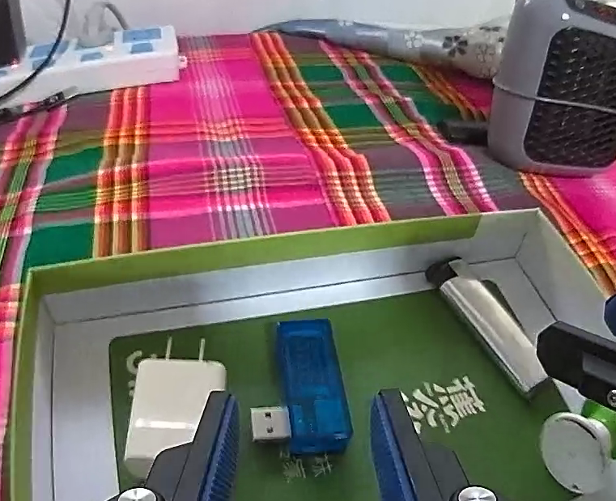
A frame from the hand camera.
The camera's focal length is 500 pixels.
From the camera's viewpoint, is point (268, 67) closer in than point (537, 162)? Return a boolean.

False

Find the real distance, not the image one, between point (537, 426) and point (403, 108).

26.9 centimeters

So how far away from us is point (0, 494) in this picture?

14.2 centimeters

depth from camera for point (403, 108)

37.9 centimeters

